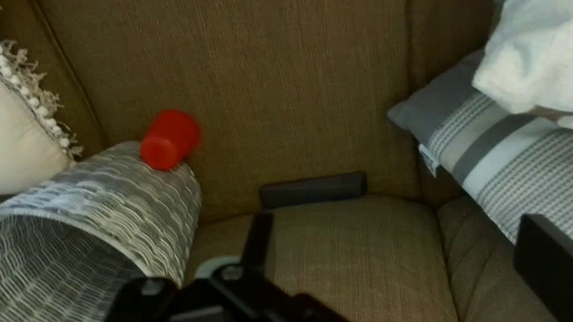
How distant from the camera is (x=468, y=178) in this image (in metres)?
0.576

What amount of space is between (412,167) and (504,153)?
212mm

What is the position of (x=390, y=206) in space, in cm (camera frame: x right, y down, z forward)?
(17.6, 7.8, 74.8)

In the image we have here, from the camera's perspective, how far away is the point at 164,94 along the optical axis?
0.713 metres

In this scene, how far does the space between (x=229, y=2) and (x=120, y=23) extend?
167 mm

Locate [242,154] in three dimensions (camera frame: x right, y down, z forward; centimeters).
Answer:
(-7.2, -1.0, 75.0)

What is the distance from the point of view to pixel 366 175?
75.6cm

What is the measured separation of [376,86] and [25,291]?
23.84 inches

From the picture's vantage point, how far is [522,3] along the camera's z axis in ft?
1.171

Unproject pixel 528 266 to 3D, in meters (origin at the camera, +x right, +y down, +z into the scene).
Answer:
(0.082, 0.036, 0.146)

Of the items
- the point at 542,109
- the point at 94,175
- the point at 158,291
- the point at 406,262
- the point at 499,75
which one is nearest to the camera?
the point at 158,291

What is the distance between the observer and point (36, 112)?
2.300 ft

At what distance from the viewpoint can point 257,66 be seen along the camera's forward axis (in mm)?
676

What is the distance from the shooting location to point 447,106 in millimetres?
603

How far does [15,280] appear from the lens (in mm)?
665

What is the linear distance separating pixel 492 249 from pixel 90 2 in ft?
2.239

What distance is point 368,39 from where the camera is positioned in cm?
65.1

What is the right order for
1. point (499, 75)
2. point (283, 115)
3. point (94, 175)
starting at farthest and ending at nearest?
point (283, 115) > point (94, 175) > point (499, 75)

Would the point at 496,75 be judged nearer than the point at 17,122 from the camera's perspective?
Yes

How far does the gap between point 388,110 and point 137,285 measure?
63.5 cm

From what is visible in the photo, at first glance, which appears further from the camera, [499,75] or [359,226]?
[359,226]

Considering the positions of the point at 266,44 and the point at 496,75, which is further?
the point at 266,44

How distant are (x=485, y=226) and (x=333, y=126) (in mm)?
282
